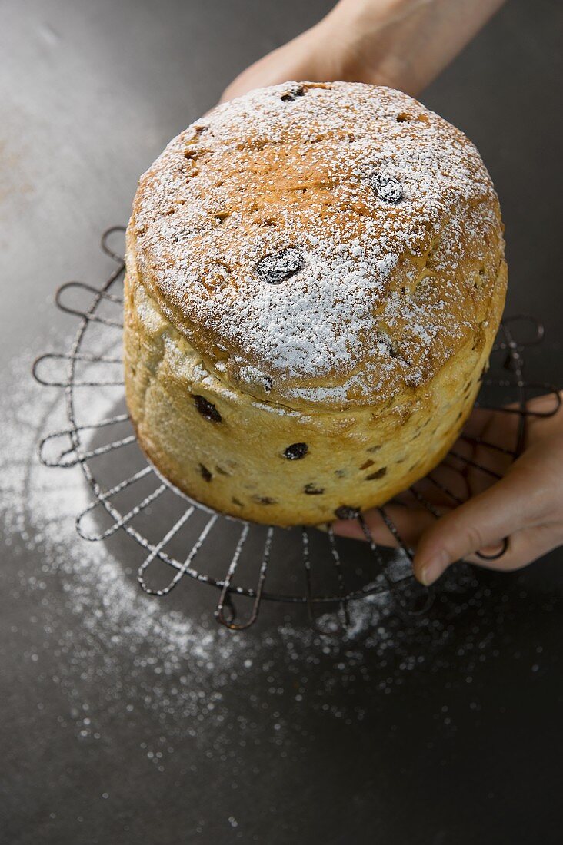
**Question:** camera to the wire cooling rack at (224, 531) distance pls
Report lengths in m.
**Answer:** 0.50

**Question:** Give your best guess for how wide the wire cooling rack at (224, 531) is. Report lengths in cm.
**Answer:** 21

